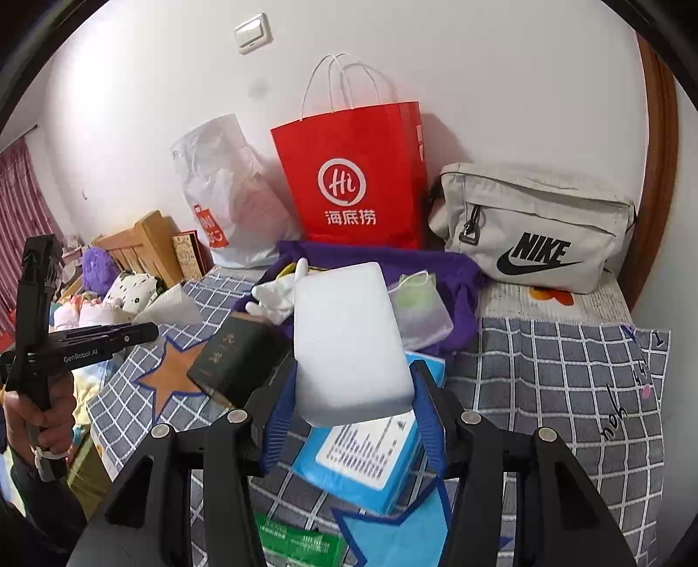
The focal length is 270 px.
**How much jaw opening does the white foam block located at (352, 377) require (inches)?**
Approx. 1.8 inches

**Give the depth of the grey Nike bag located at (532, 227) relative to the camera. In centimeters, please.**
Approx. 31.3 centimeters

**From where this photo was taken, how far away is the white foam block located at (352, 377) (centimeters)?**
Approx. 10.4 centimeters

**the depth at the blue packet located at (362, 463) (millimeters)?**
Approx. 188 millimeters

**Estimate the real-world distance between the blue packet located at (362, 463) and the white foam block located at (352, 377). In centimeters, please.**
Approx. 13.3 centimeters

